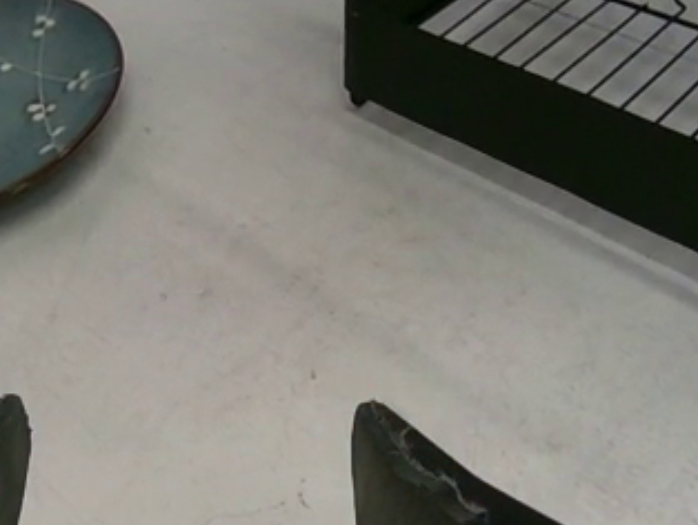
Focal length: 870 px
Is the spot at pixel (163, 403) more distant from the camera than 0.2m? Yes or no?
yes
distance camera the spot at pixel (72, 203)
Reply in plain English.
The spot at pixel (72, 203) sits 0.434m from the camera.
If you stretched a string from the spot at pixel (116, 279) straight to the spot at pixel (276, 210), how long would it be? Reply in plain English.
From the spot at pixel (116, 279) to the spot at pixel (276, 210) it is 0.085m.
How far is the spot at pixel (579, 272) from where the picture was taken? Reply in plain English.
Measured from the camera, the spot at pixel (579, 272) is 0.400m away.
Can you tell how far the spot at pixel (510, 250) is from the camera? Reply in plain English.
By my estimate, the spot at pixel (510, 250) is 0.408m from the camera.
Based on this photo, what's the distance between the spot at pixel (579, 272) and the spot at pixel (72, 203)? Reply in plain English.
The segment joining the spot at pixel (579, 272) and the spot at pixel (72, 203) has a length of 0.245m.
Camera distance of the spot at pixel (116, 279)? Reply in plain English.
The z-distance from the camera to the spot at pixel (116, 279) is 0.399m.
